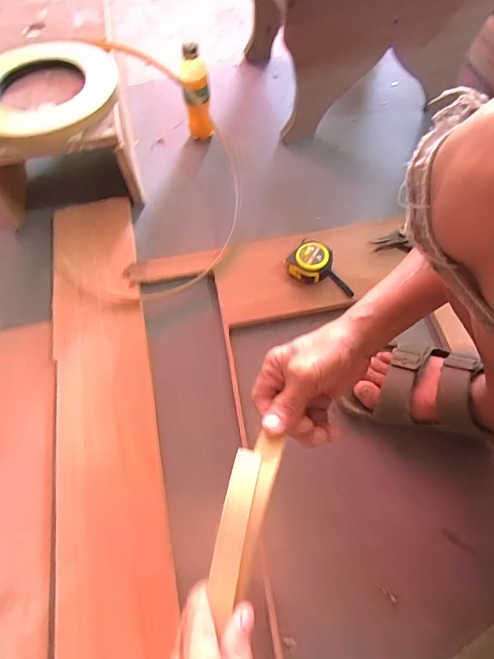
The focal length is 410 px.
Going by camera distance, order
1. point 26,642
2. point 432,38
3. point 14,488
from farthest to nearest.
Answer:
point 432,38, point 14,488, point 26,642

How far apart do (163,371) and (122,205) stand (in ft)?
1.053

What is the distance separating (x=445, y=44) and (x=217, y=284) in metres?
0.600

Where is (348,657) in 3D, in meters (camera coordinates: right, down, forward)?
(0.109, 0.348, 0.504)

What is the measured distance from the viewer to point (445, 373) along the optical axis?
520mm

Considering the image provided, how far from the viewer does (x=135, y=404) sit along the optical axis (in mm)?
600

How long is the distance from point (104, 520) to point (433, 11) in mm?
909

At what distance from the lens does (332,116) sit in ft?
2.596

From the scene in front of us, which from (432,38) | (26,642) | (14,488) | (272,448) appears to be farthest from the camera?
(432,38)

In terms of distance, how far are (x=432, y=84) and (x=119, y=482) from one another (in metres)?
0.895

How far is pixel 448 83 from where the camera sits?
2.501ft

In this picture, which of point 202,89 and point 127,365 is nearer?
point 127,365

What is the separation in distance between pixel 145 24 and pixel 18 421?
3.358 ft

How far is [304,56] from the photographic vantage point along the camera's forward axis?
62.3 centimetres

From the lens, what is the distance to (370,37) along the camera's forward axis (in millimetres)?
614

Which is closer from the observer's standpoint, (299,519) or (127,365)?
(299,519)

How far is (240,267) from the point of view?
661 millimetres

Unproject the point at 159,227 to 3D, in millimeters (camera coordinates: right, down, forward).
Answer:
(-169, -200, 750)

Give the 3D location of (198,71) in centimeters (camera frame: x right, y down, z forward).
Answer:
(-9.0, -47.8, 68.2)

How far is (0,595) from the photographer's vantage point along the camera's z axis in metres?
0.535

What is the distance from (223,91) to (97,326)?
2.045 ft

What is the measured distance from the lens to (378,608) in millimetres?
518

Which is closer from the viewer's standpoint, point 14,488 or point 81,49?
point 14,488
